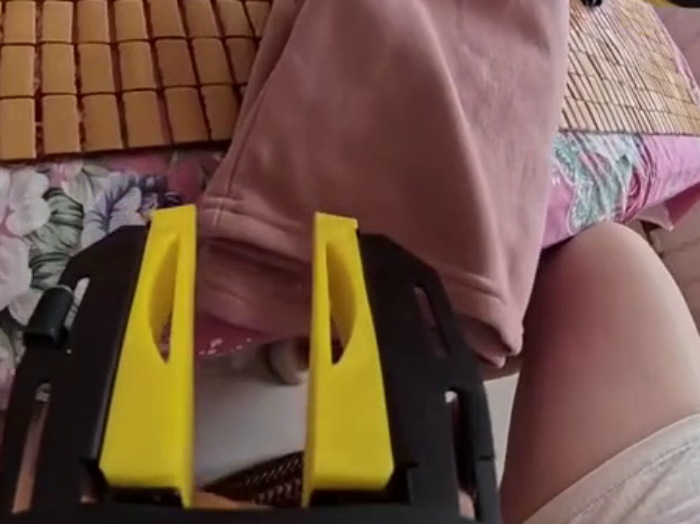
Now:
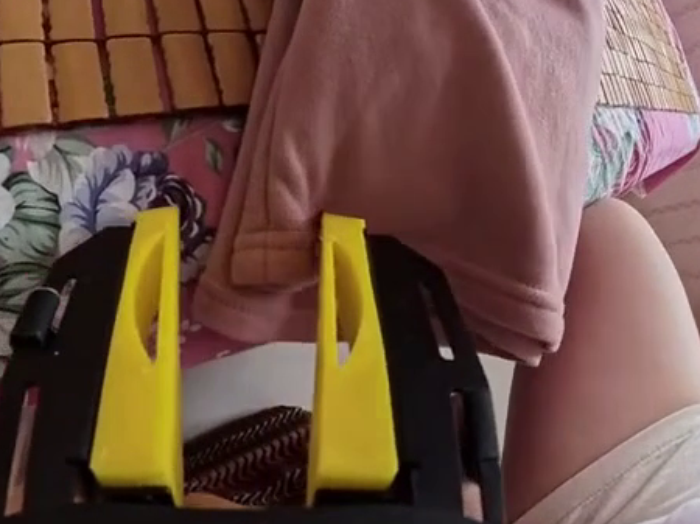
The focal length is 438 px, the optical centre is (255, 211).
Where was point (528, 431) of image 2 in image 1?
[530, 440]
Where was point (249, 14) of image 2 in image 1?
[235, 71]
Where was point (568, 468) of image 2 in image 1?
[569, 475]
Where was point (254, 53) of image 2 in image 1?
[238, 99]
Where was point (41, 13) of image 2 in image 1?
[74, 73]
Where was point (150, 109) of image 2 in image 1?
[154, 143]
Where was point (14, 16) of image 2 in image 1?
[54, 75]
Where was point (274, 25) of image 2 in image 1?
[253, 77]
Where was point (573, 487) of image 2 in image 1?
[575, 493]
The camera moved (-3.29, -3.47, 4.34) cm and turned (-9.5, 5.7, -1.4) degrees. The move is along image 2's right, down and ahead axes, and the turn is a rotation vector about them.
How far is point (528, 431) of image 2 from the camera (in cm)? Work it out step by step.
In image 1: (530, 440)
Lens distortion: too large to triangulate
Depth ≈ 27.5 cm
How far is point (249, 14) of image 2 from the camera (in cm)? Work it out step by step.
In image 1: (235, 71)
Lens distortion: too large to triangulate
Depth ≈ 21.1 cm
